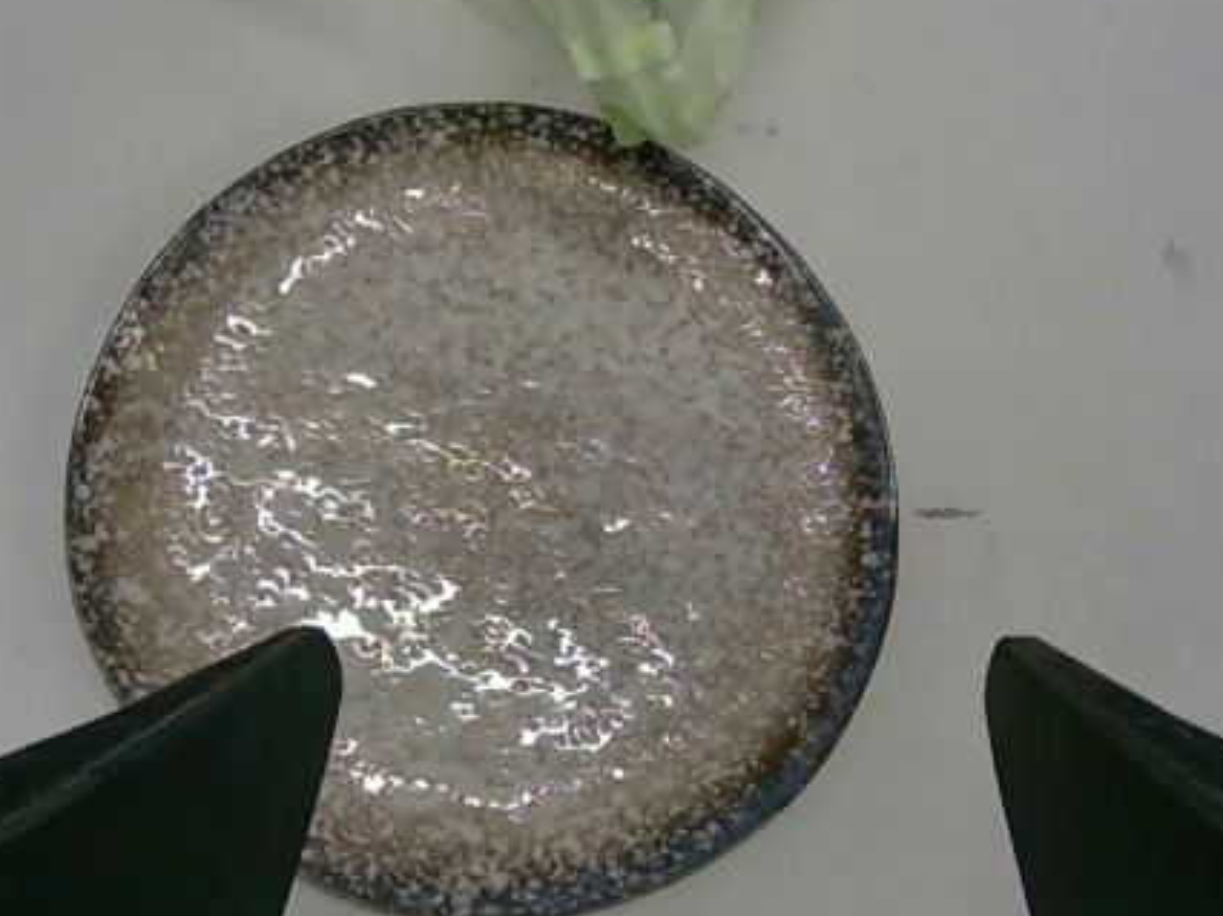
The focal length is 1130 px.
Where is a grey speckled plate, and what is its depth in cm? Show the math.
Pixel: (489, 480)
Opposite edges: (193, 220), (791, 799)
Apparent size = √((791 - 193)² + (799 - 220)²) = 832 px
Physical size ≈ 27.2 cm
Distance from the camera = focal length × physical size / apparent size = 1130 × 27.2 / 832 = 36.9 cm
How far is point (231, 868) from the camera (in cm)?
11.8
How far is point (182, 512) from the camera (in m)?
0.355
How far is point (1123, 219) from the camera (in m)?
0.490
